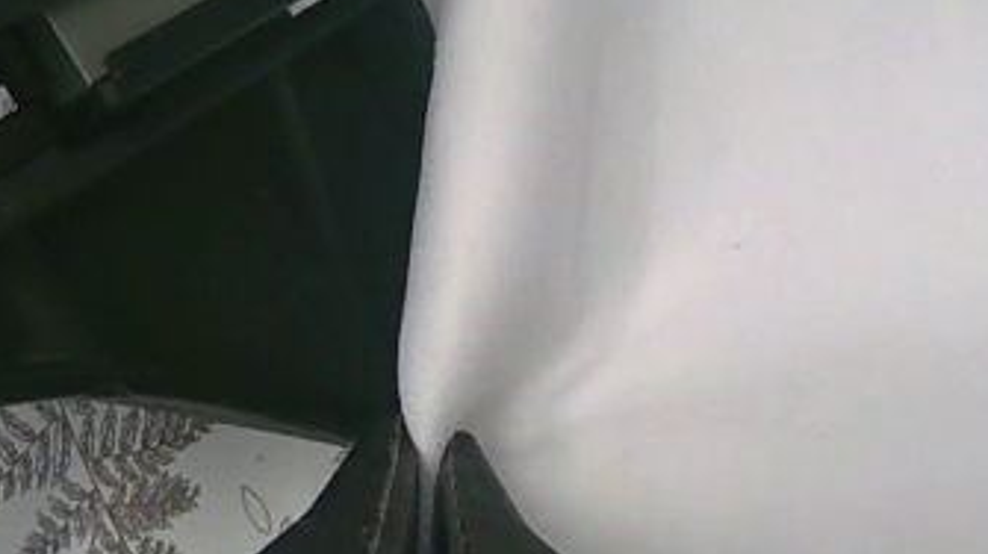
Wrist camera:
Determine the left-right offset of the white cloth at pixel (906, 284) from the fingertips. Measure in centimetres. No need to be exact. Right 7 centimeters
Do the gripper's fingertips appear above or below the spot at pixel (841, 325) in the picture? Below
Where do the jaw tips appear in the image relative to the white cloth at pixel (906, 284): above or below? Below
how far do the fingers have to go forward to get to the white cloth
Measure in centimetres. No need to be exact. Approximately 3 centimeters
